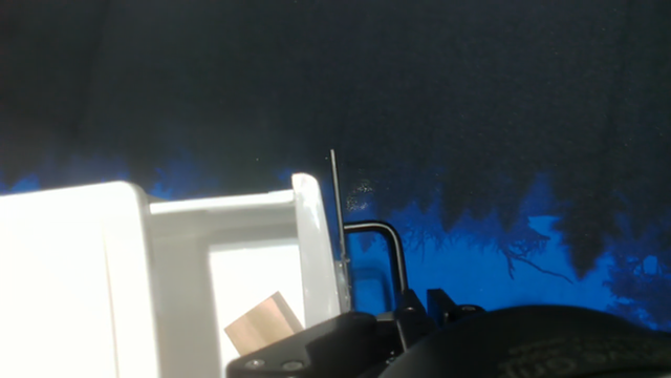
the spot at 598,192-the spot at 170,337 closer to camera - The spot at 170,337.
distance camera to the spot at 412,64 - 401 mm.
the spot at 384,272 distance from viewpoint - 380 mm.
